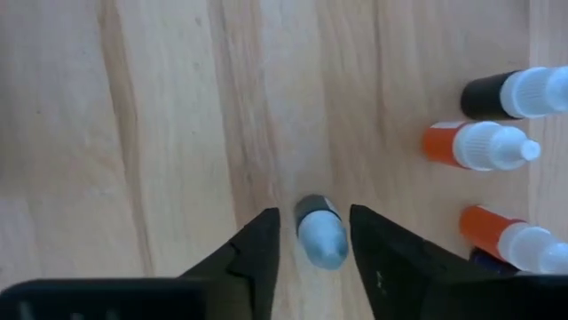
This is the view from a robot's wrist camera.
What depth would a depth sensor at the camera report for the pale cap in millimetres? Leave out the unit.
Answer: 93
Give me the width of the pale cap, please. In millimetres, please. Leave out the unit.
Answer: 15
